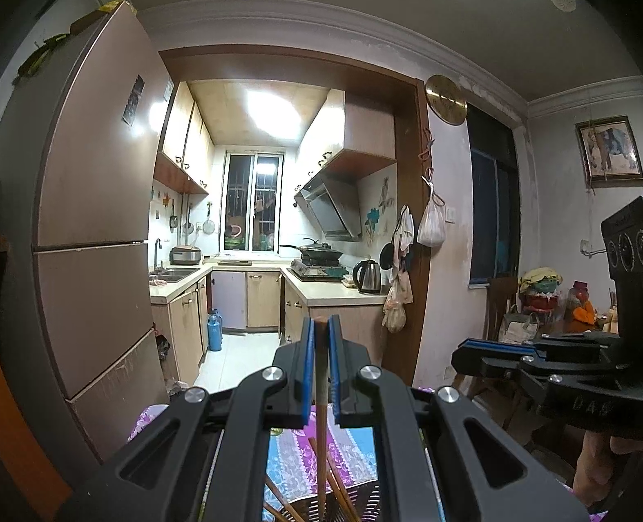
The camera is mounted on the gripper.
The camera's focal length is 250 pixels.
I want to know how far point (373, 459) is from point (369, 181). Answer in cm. 188.5 cm
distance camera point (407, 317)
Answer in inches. 52.4 in
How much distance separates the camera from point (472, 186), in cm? 129.8 cm
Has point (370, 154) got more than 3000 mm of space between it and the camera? Nope
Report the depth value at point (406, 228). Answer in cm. 128.7 cm
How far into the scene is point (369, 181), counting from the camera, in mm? 1919 mm
